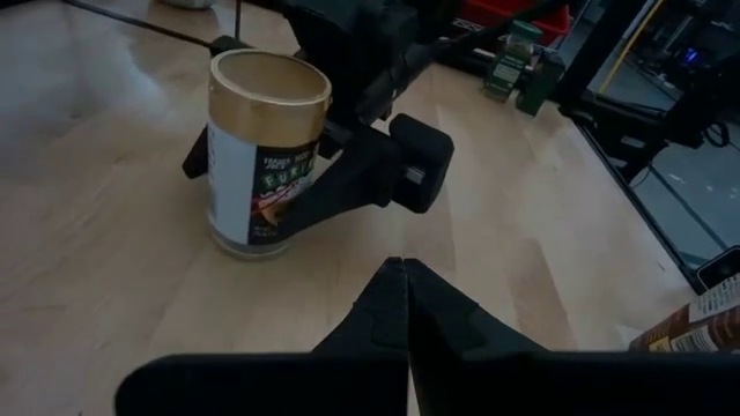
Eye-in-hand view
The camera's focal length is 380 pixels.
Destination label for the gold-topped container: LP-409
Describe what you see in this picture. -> A black robot gripper is at a container with a gold-coloured top on a light wooden table, with another black gripper in the foreground and a few other containers near the table's edges.
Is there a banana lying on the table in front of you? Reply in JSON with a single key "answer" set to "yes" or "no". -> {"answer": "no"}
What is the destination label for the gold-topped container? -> LP-409
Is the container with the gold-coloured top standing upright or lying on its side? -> It is standing upright.
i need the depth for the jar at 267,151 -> 18.9 centimeters.
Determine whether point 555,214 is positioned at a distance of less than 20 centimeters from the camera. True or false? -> False.
